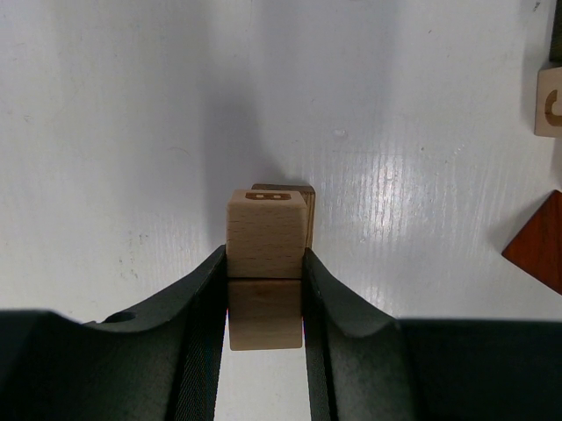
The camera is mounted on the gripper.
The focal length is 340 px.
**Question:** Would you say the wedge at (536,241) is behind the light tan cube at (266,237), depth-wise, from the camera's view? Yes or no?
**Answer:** Yes

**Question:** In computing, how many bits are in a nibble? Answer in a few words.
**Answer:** Four bits

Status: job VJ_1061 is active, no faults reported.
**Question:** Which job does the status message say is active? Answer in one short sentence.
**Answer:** The active job is VJ_1061.

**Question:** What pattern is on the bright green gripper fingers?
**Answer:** The fingers are black, not green.

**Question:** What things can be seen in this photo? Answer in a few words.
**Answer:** Black gripper fingers, tan blocks, a reddish-brown wedge, a dark block, a pale surface

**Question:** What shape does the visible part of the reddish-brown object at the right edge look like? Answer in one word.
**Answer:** Triangle

